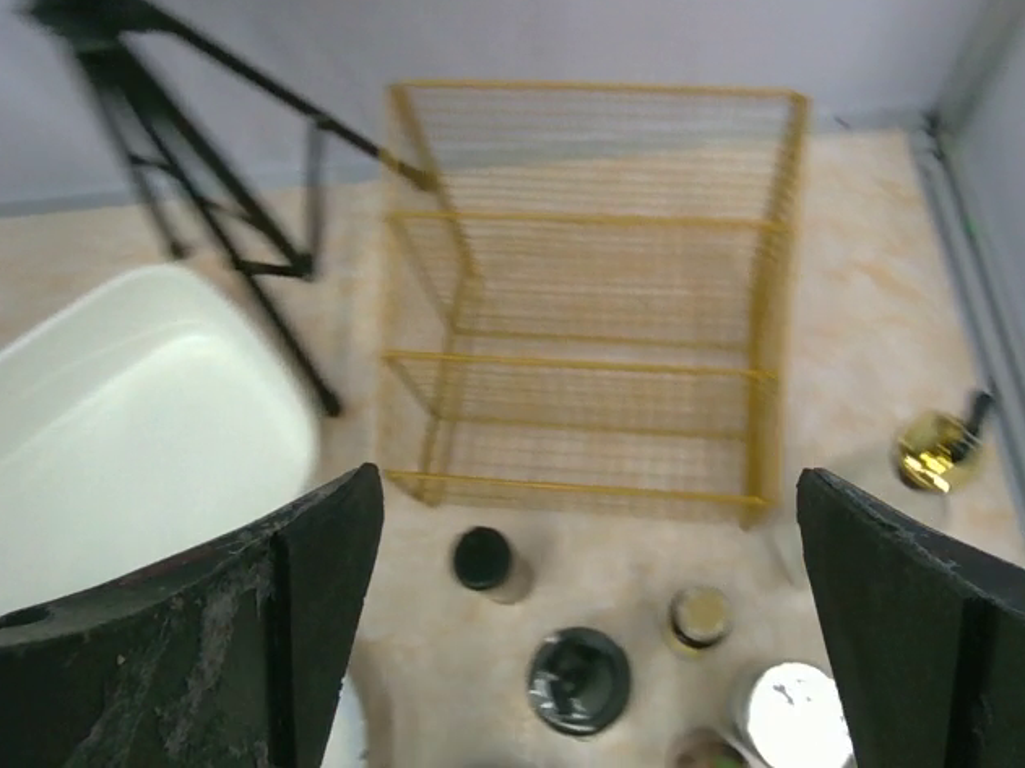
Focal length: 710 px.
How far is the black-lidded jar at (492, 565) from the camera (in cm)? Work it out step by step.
Actual size ≈ 3.6 cm
Edges: (468, 587), (513, 549)
Apparent size = sqrt((513 - 468)^2 + (587 - 549)^2) = 59 px
Distance = focal length * actual size / apparent size = 710 * 3.6 / 59 = 43.3 cm
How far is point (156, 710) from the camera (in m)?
0.073
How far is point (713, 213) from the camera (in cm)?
67.0
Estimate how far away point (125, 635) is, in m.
0.068
